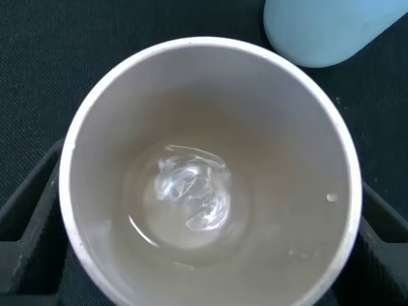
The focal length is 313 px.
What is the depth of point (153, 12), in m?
0.205
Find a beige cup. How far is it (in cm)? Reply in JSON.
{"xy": [291, 133], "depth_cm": 9.7}
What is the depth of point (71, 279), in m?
0.167
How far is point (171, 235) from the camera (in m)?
0.135
